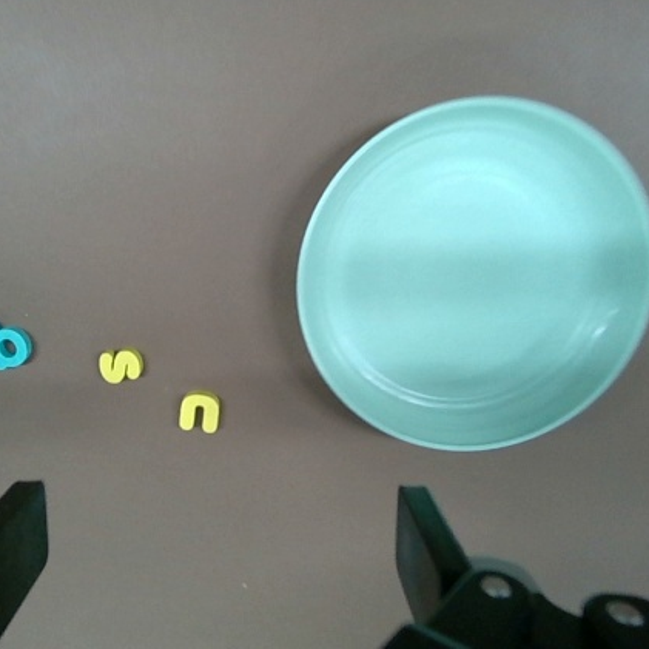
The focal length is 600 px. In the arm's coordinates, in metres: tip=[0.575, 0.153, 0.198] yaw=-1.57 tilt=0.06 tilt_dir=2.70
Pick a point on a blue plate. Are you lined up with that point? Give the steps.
Blue plate: at (480, 275)
Spot straight below the gripper: (253, 324)
Gap right in the image ≈ 0.134 m
Gap up in the image ≈ 0.030 m
Image right, in the arm's axes = (cos(yaw), sin(yaw)) = (cos(-1.57), sin(-1.57)) = (0.001, -1.000)
Image up, in the arm's axes = (-sin(yaw), cos(yaw)) = (1.000, 0.001)
Move = gap right · image right + gap up · image up = 0.134 · (0.001, -1.000) + 0.030 · (1.000, 0.001) = (0.030, -0.134) m
New position = tip + move = (0.575, 0.153) + (0.030, -0.134) = (0.605, 0.019) m
Length of the move = √(0.030² + (-0.134)²) = 0.137 m
Lined up (within 0.02 m)? 0.137 ≥ 0.02, so no
